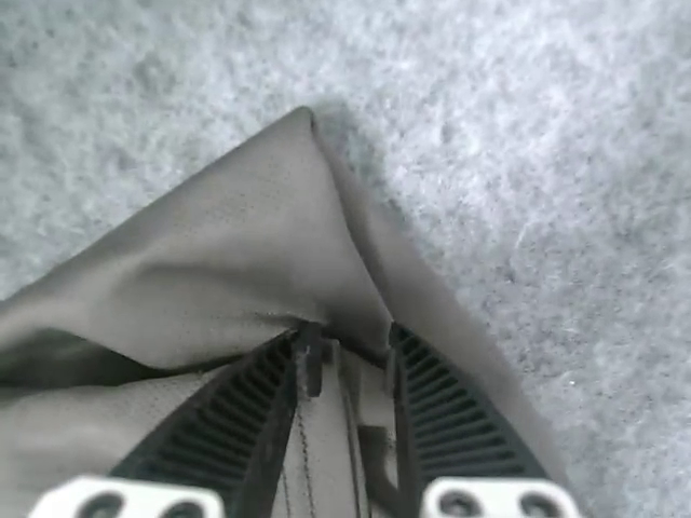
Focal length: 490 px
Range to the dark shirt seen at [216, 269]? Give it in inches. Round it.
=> around 5 in
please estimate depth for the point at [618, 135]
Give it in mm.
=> around 127 mm
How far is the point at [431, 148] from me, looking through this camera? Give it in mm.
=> around 129 mm
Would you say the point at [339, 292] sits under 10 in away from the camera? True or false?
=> true
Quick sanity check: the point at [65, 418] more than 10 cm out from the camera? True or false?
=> true
